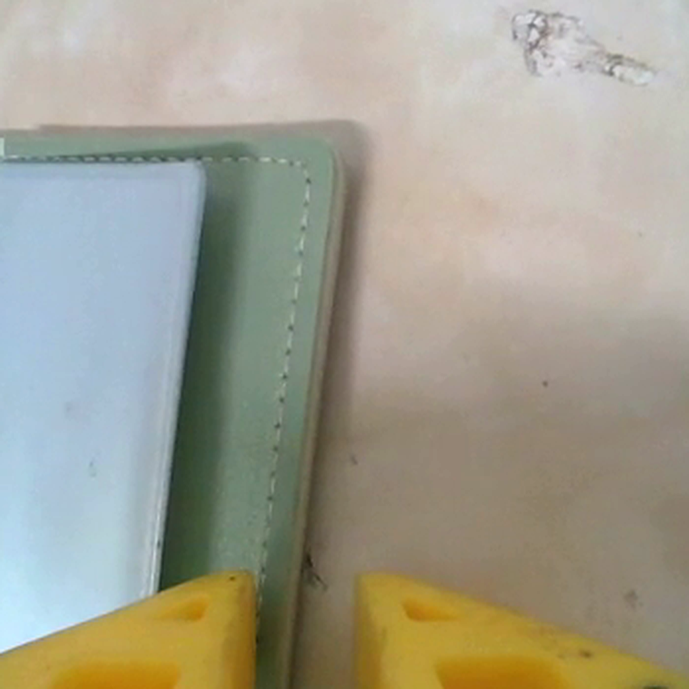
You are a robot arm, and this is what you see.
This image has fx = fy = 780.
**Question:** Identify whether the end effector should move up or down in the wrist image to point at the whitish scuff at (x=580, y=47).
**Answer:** up

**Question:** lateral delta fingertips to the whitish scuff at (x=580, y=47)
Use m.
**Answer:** 0.030 meters right

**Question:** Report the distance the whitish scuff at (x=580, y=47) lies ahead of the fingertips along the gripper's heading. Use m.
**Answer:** 0.021 meters

